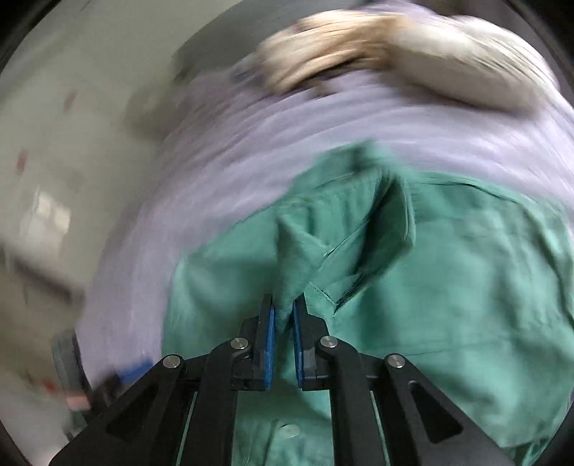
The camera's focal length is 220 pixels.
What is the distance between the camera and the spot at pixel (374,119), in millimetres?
285 millimetres
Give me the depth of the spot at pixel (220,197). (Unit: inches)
14.9 inches
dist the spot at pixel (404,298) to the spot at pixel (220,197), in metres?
0.337 metres
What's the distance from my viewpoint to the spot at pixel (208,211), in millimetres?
375 millimetres
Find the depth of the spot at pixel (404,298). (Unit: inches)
5.0 inches
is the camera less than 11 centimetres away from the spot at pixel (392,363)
Yes
